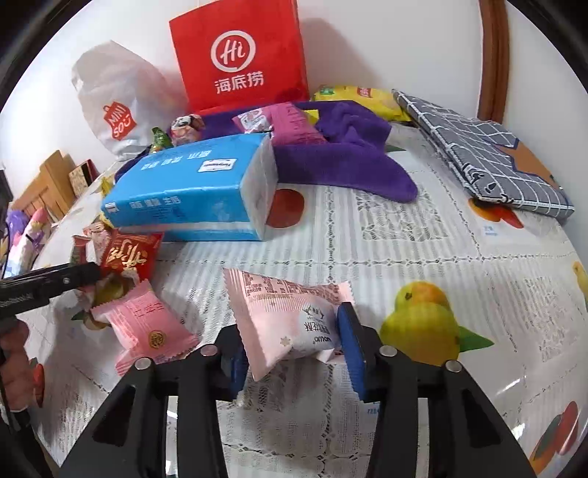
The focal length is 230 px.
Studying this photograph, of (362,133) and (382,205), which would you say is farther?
(362,133)

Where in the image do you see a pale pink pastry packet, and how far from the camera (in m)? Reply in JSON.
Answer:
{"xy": [287, 313], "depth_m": 0.088}

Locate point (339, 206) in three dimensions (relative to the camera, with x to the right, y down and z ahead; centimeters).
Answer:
(3.4, -3.8, 18.8)

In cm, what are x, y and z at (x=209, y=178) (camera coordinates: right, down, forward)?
(-5.8, -4.7, 13.4)

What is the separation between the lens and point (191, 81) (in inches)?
11.91

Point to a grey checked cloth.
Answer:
[488, 157]

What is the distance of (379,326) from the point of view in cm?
11.9

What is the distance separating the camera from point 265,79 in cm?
30.0

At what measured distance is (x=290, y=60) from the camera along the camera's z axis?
0.270 meters

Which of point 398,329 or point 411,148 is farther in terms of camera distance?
point 411,148

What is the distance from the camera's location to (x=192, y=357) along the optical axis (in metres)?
0.068

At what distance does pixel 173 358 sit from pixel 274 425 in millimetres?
68

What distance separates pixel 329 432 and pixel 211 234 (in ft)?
0.506

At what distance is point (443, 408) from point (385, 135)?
260mm

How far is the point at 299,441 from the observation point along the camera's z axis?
79 millimetres

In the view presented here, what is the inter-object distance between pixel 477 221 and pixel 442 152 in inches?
4.76

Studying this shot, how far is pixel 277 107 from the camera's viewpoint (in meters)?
0.198

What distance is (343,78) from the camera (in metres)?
0.381

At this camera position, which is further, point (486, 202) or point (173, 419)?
point (486, 202)
